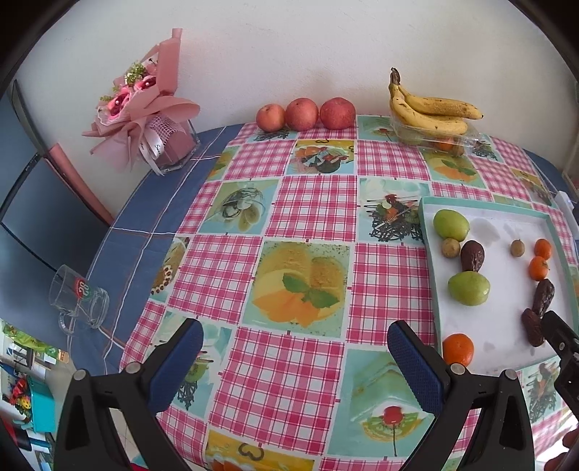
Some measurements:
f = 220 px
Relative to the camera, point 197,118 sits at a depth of 53.3 centimeters.
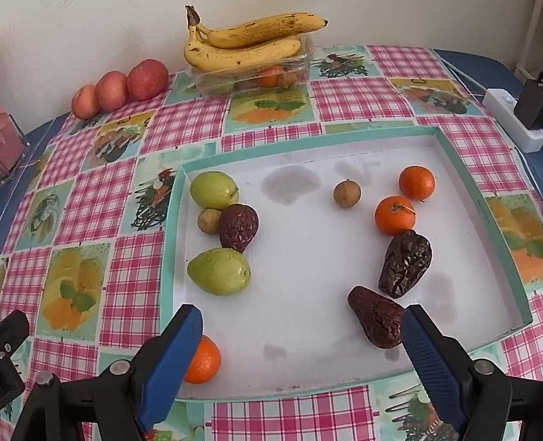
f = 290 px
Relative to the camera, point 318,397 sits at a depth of 18.5 centimeters.
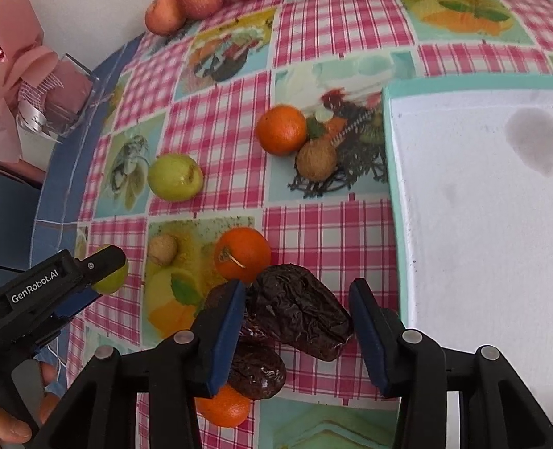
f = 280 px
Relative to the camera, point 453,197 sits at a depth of 13.6 centimeters.
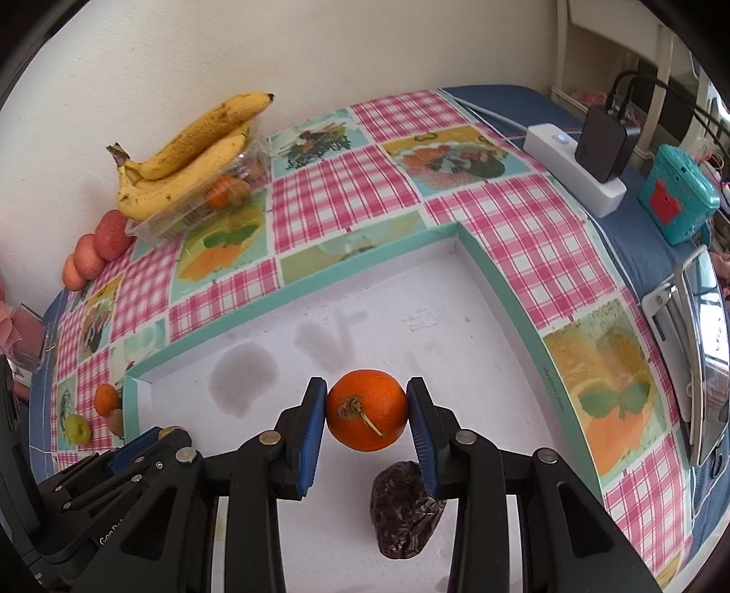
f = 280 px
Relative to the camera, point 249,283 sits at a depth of 20.9 centimeters.
